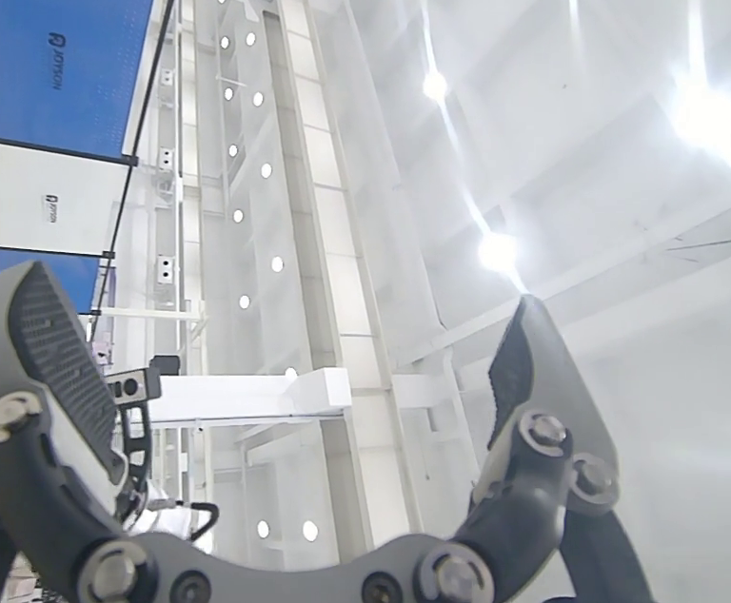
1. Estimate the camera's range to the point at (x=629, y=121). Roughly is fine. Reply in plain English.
Estimated at 3.8 m.
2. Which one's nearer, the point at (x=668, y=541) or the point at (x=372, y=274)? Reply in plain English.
The closer one is the point at (x=668, y=541).
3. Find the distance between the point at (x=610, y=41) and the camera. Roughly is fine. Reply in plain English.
It's about 3.8 m away.
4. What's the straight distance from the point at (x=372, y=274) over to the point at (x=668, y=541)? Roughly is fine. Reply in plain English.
Just about 3.8 m.
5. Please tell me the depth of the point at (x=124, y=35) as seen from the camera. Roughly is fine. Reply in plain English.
It's 2.1 m away.
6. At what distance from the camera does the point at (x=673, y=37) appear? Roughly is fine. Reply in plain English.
Around 3.5 m.
